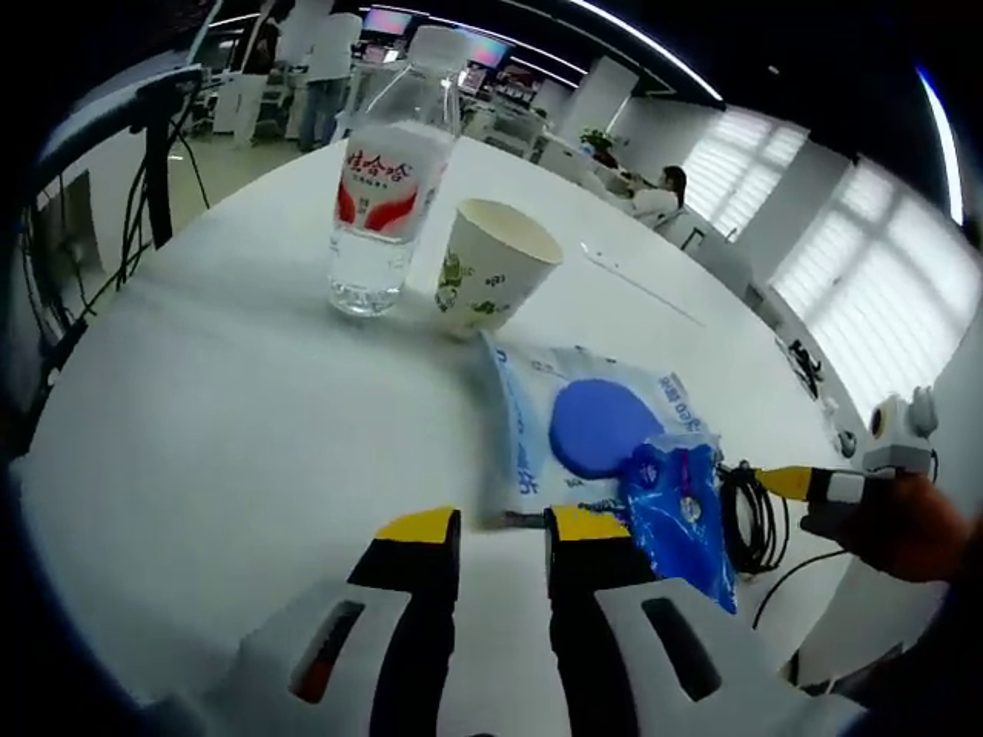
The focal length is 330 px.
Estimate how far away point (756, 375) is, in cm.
54.3
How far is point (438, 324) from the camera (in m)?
0.23
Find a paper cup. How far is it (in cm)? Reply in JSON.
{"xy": [499, 257], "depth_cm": 16.9}
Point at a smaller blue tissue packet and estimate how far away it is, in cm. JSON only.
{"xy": [667, 492], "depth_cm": 18.6}
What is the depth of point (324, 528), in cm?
11.4
